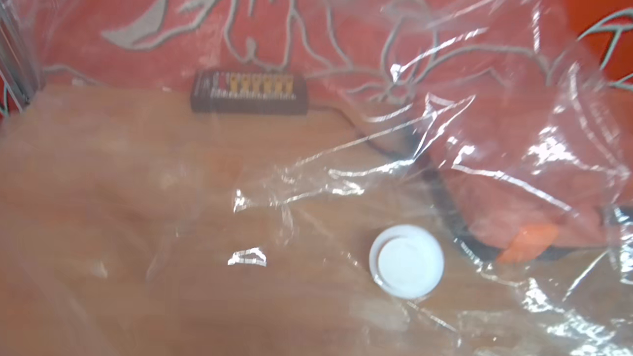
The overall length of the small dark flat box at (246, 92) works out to 14 centimetres.
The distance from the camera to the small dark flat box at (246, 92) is 40 centimetres.
